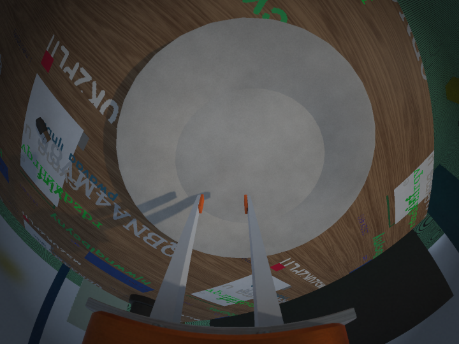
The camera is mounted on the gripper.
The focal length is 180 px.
<question>Which is nearer the fingertip pads, the plug or the plate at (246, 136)?</question>
<answer>plate</answer>
<question>Does the end effector have to travel left to line up with the spot at (261, 88)?</question>
<answer>No.</answer>
<question>What is the remaining forward travel for the fingers to reach the spot at (261, 88), in m? Roughly is fine. Digits only.</question>
<answer>0.02</answer>
<question>To aim at the spot at (167, 113), where should the TCP go, across and up or down, in m? Roughly is fine. Digits only. Positive means right and down.</question>
<answer>[-0.04, -0.06]</answer>
<question>Does the spot at (53, 158) lie left or right of the jaws?</question>
<answer>left</answer>
